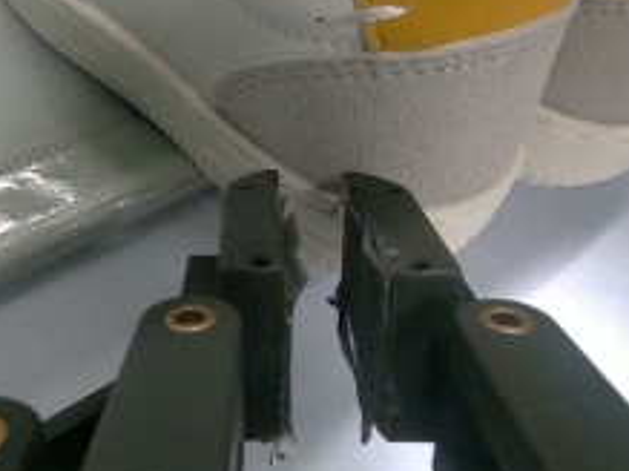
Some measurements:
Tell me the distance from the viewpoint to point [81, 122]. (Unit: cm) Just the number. 14.5
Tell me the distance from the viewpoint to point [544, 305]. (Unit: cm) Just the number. 16.2
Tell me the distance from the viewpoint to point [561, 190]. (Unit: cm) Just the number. 18.5
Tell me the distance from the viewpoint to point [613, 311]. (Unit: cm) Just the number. 16.8
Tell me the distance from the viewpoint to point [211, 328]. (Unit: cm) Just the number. 7.2
